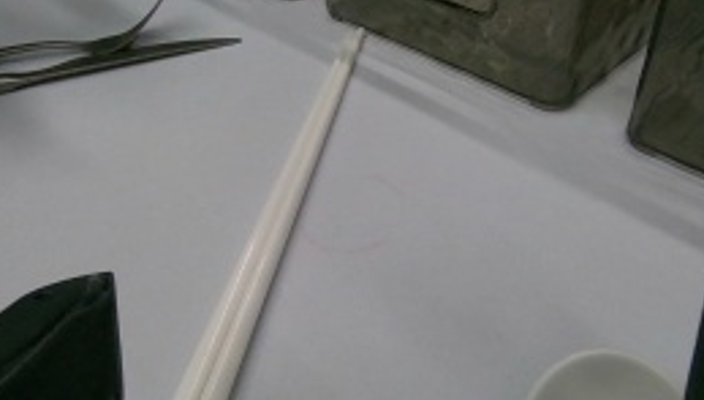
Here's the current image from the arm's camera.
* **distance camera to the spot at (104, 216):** 23.7 centimetres
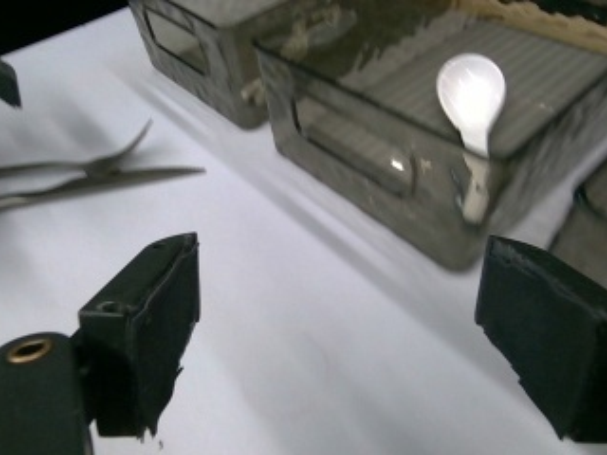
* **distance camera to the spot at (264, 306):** 20.5 centimetres
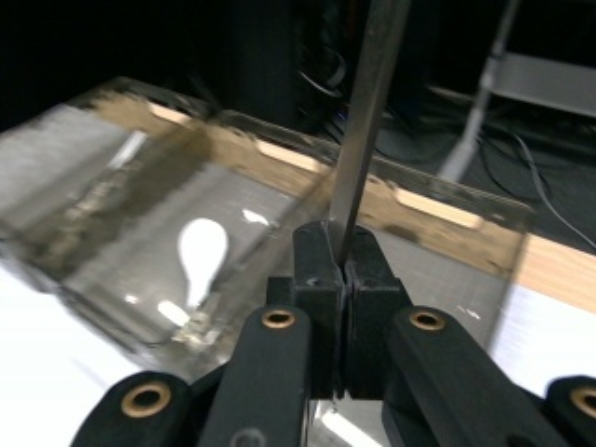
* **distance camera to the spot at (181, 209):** 45.1 centimetres
